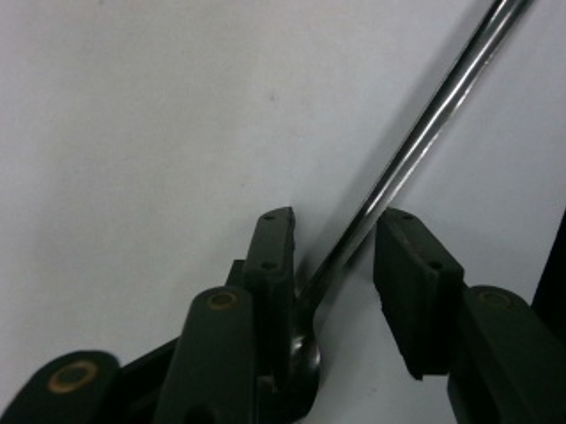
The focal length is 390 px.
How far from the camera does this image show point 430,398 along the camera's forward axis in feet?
0.366

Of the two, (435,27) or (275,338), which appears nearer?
(275,338)

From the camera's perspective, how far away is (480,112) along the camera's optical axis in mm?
105

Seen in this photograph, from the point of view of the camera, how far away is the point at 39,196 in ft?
0.390

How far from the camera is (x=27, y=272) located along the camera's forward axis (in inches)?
4.76

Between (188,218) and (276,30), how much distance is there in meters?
0.060

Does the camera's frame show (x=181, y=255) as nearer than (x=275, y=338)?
No

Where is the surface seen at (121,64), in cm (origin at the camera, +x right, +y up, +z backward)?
(-4.7, 4.3, -11.4)

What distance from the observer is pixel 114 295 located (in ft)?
0.389

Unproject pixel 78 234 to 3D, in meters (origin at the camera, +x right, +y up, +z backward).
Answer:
(-0.061, -0.007, -0.118)

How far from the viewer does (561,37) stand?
101mm

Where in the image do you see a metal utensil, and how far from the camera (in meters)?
(423, 133), 0.106 meters

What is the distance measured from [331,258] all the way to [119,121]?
74mm

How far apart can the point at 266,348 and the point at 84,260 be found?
0.244ft

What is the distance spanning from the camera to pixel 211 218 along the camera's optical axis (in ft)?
0.375

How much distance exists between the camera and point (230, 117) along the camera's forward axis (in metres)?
0.112

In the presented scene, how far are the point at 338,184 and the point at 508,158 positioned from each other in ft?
0.159
